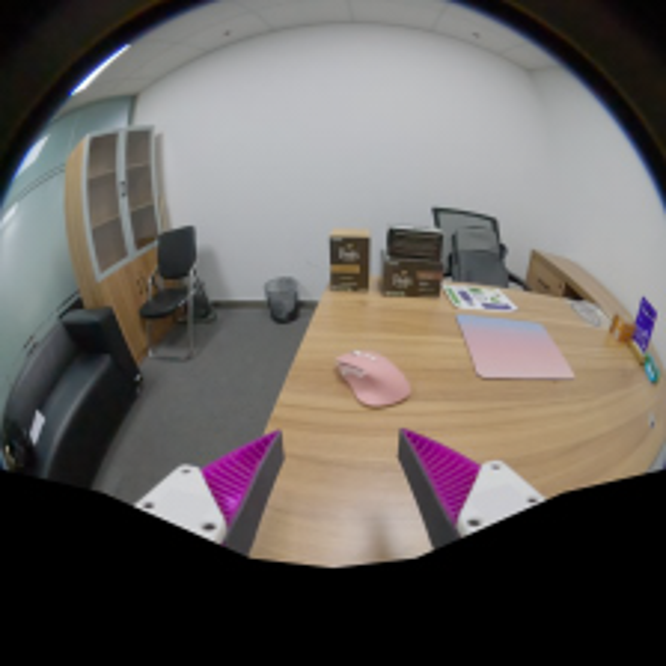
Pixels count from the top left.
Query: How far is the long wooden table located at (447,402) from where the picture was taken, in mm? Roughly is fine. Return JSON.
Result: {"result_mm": 346}
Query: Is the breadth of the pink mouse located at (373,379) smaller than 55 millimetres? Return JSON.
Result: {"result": false}
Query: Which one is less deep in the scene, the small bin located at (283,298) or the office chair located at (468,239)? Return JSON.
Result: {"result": "office chair"}
